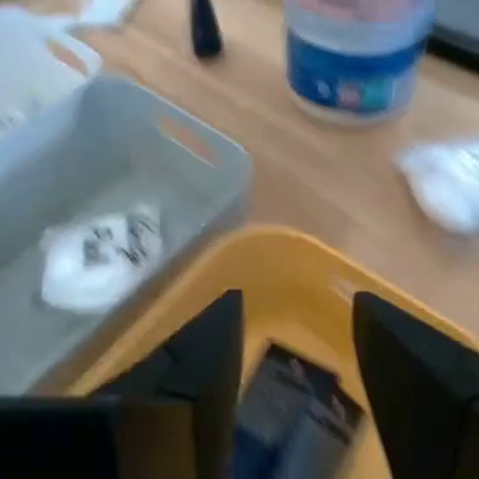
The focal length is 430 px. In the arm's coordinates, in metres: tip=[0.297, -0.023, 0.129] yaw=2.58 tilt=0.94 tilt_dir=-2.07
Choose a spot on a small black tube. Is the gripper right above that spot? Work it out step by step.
Small black tube: at (205, 29)
Where the gripper would land: (306, 413)
Error right in the picture ≈ -0.073 m
Error up in the picture ≈ 0.326 m
Picture right, in the arm's axes = (cos(yaw), sin(yaw)) = (cos(2.58), sin(2.58)) = (-0.846, 0.533)
Picture up, in the arm's axes = (-sin(yaw), cos(yaw)) = (-0.533, -0.846)
Move = error right × picture right + error up × picture up = -0.073 × (-0.846, 0.533) + 0.326 × (-0.533, -0.846) = (-0.112, -0.315) m
New position = tip + move = (0.297, -0.023) + (-0.112, -0.315) = (0.185, -0.338) m
Length of the move = √((-0.112)² + (-0.315)²) = 0.334 m
Lined up (within 0.02 m)? 0.334 ≥ 0.02, so no
